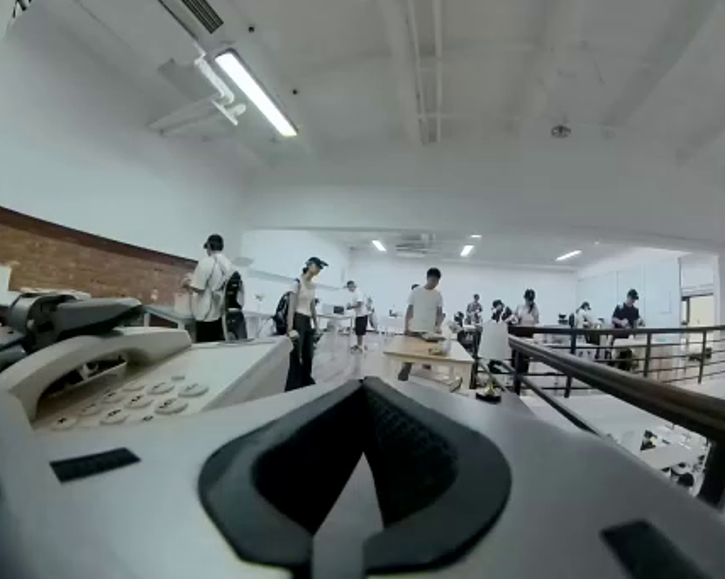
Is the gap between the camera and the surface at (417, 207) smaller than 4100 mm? Yes.
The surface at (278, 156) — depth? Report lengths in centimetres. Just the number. 371.6
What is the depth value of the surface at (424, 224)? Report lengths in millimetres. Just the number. 3215
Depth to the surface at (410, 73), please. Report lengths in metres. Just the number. 1.968
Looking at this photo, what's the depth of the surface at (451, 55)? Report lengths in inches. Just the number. 71.7
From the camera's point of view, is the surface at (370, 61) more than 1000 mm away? Yes.
